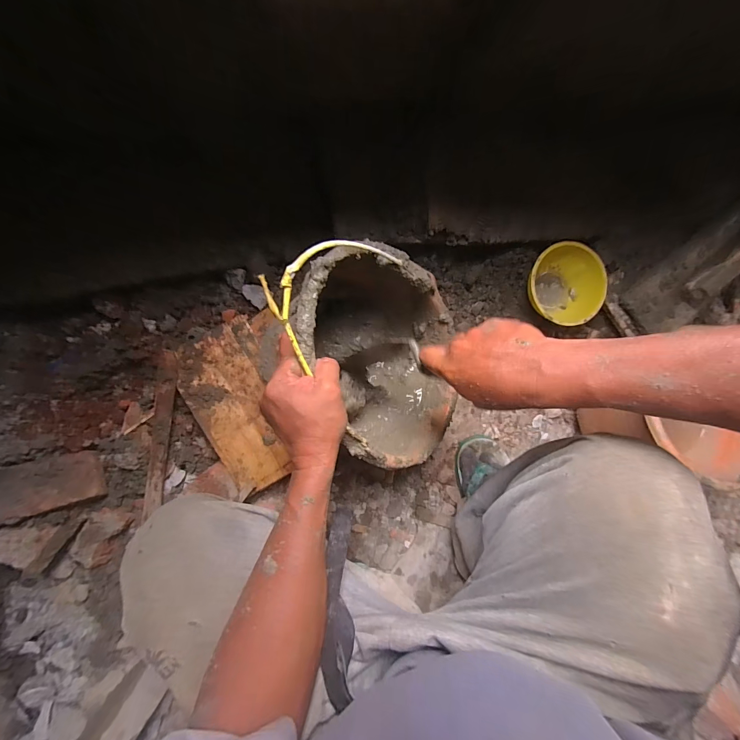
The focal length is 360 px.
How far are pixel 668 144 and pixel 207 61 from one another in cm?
74.8

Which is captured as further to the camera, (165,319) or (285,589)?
(165,319)

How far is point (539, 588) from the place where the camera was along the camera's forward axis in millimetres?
294

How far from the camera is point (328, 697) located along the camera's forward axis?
318 millimetres

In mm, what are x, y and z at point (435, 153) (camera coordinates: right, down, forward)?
(97, -322, 536)

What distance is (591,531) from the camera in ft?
0.854

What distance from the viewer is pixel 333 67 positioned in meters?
0.458

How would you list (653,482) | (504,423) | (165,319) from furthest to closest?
(504,423) > (165,319) > (653,482)

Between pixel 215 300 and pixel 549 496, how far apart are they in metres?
0.549

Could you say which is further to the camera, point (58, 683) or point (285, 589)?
point (58, 683)

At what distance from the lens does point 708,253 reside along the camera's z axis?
647mm

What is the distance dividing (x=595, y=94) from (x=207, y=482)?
2.884ft

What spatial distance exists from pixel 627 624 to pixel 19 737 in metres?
0.896

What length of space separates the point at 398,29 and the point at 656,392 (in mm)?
501

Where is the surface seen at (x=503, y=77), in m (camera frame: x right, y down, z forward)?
(0.191, -0.418, 0.514)

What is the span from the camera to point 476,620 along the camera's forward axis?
333 mm

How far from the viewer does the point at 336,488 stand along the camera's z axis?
25.40 inches

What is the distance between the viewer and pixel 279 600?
11.59 inches

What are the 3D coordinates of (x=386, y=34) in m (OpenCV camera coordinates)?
(0.020, -0.413, 0.443)

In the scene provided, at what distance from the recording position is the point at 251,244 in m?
0.559

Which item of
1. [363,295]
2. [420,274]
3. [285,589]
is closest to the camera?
[285,589]

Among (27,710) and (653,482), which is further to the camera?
(27,710)

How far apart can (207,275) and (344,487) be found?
43.0 centimetres
